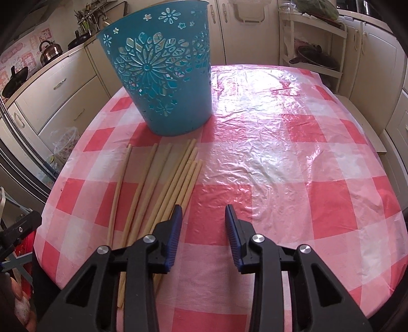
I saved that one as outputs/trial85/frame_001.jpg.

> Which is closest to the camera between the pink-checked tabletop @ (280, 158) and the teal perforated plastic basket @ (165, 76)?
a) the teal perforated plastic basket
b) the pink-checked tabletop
a) the teal perforated plastic basket
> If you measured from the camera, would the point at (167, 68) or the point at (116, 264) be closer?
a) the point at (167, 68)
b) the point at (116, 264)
b) the point at (116, 264)
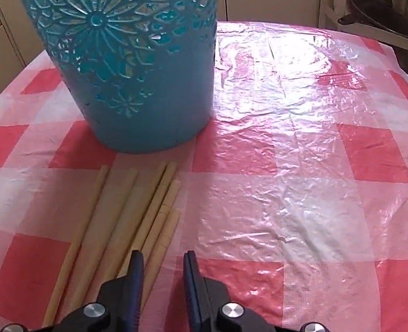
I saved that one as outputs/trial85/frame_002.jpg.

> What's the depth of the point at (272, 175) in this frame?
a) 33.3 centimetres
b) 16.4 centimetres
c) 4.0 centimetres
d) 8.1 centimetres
b) 16.4 centimetres
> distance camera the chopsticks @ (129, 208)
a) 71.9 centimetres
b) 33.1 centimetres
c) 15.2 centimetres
c) 15.2 centimetres
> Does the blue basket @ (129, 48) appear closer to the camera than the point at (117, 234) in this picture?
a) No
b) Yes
b) Yes
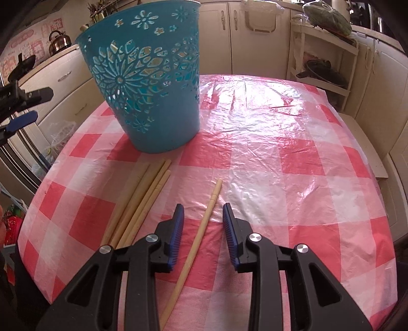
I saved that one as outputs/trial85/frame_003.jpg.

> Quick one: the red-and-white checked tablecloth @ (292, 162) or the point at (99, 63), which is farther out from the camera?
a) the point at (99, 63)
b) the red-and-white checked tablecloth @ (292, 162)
b) the red-and-white checked tablecloth @ (292, 162)
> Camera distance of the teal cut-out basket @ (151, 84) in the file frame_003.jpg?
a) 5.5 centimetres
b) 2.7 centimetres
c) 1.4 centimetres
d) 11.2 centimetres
d) 11.2 centimetres
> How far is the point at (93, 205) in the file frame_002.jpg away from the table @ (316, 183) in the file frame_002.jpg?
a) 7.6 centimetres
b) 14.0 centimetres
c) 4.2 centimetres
b) 14.0 centimetres
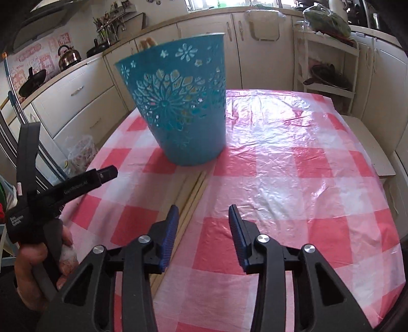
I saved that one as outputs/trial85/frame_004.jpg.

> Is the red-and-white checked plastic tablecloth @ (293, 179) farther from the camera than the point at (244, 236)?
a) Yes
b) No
a) Yes
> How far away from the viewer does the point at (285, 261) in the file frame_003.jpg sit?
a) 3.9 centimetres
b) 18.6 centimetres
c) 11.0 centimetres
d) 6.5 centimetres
d) 6.5 centimetres
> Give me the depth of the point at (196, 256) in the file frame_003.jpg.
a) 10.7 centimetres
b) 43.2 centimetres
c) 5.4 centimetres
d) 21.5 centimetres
a) 10.7 centimetres
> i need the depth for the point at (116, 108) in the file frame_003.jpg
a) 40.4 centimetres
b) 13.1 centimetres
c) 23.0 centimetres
b) 13.1 centimetres
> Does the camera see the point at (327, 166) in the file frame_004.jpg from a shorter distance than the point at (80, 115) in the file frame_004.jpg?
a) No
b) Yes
b) Yes
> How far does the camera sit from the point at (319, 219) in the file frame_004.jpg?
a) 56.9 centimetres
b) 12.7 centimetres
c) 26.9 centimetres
b) 12.7 centimetres
